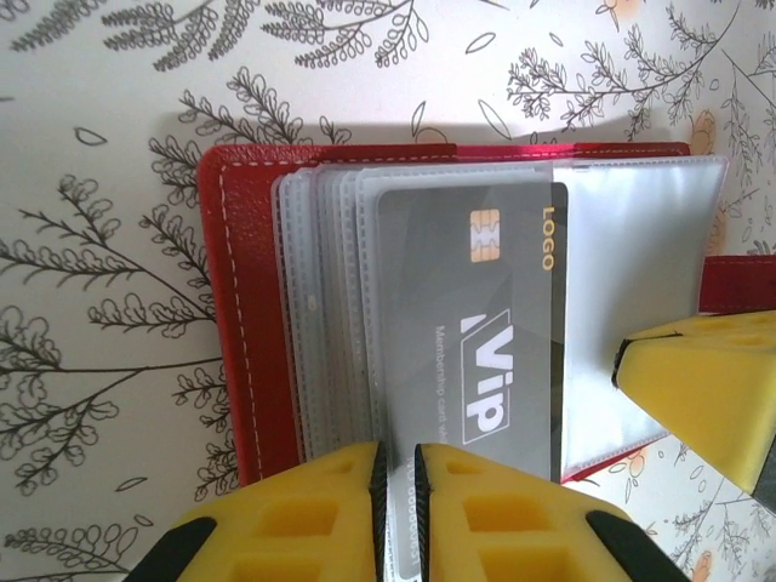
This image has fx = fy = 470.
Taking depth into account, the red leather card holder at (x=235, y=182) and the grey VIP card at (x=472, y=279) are 50 mm apart.
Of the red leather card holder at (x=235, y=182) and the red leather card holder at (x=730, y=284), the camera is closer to the red leather card holder at (x=235, y=182).
